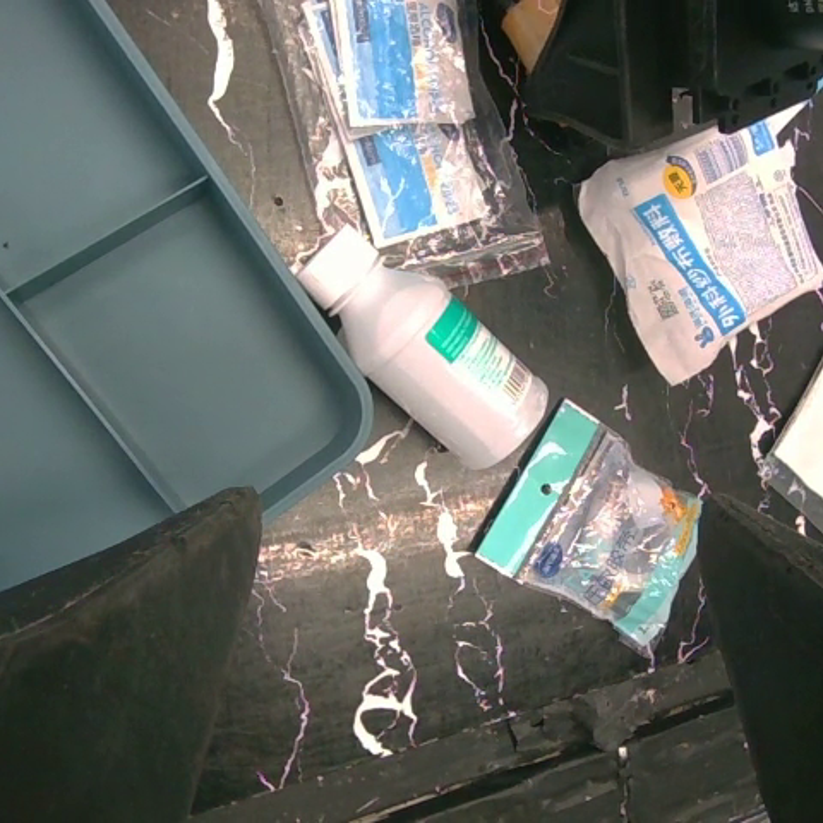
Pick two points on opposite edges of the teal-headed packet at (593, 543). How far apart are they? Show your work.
True size ≈ 6.9 cm
Edge pixels: (561, 598), (640, 466)
Size in the image = sqrt((640 - 561)^2 + (598 - 466)^2) = 154 px
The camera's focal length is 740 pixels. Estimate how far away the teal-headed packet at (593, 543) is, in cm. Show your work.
Distance from the camera = focal length * true size / size in the image = 740 * 6.9 / 154 = 33.2 cm
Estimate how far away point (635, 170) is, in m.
0.318
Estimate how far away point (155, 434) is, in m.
0.268
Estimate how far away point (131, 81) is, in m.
0.252
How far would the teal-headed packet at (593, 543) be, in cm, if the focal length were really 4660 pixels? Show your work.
Distance from the camera = focal length * true size / size in the image = 4660 * 6.9 / 154 = 208.8 cm
